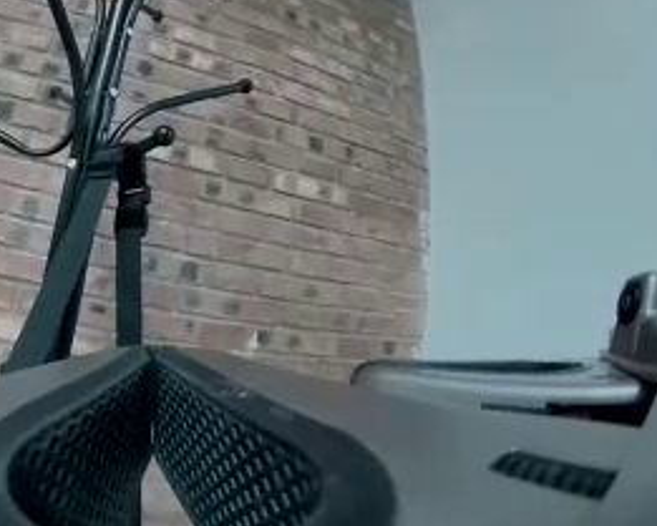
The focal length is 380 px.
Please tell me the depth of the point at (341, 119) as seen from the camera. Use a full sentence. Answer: The estimated depth of the point at (341, 119) from the camera is 100.1 centimetres.
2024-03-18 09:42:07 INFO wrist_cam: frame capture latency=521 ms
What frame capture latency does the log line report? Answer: The reported frame capture latency is 521 ms.
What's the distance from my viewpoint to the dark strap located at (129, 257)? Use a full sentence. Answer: Measured from the camera, the dark strap located at (129, 257) is 34.1 centimetres away.
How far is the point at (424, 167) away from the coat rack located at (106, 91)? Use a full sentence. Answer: Measured point to point, the point at (424, 167) and the coat rack located at (106, 91) are 100.1 centimetres apart.
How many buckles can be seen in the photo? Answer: There is one buckle.
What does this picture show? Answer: A dark metal coat rack with a strap hanging from it stands in front of a brick wall next to a plain pale blue surface, with textured gripper pads in the foreground.
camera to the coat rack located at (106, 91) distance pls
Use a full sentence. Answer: The scene depth at the coat rack located at (106, 91) is 36.1 centimetres.
